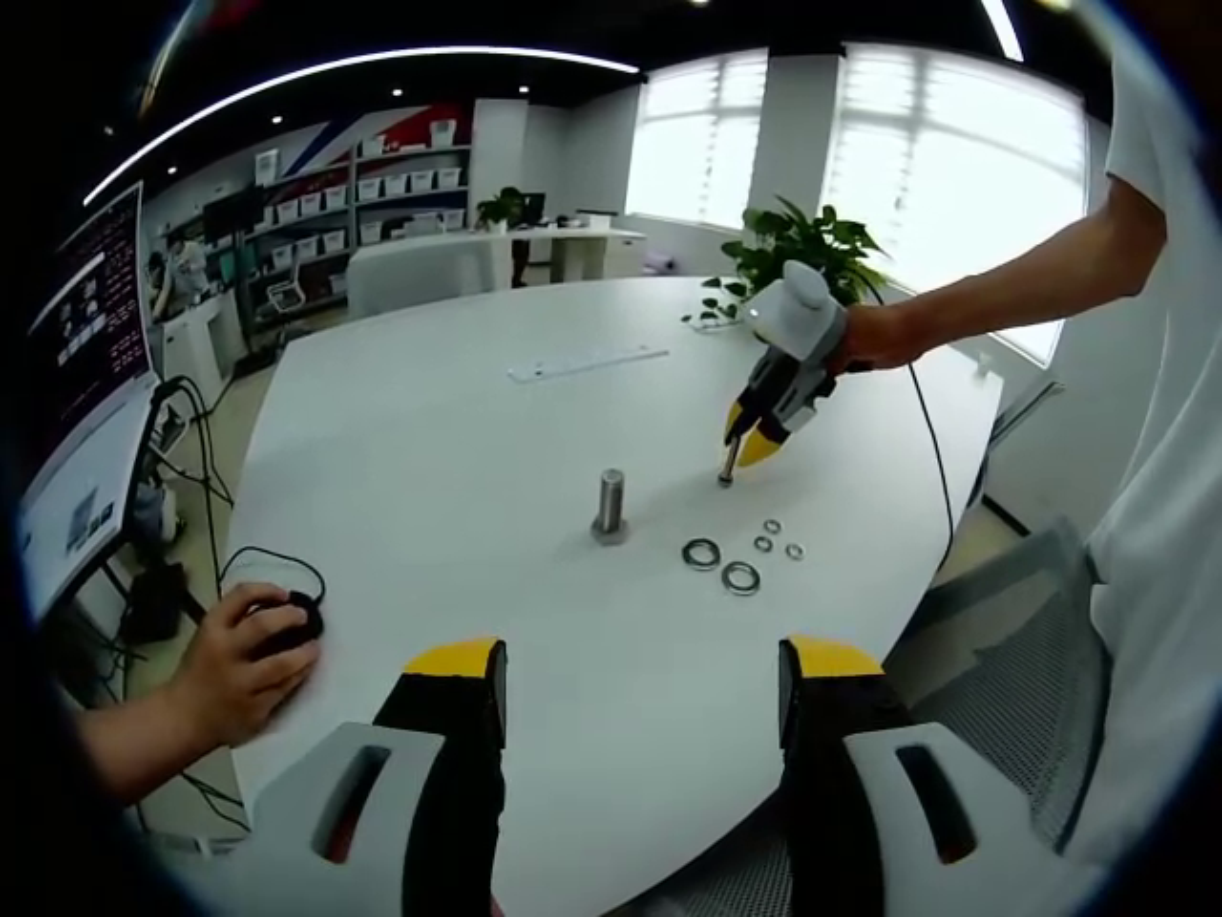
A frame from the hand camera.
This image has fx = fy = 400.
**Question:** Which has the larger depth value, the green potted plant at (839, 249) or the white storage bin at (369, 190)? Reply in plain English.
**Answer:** Probably the white storage bin.

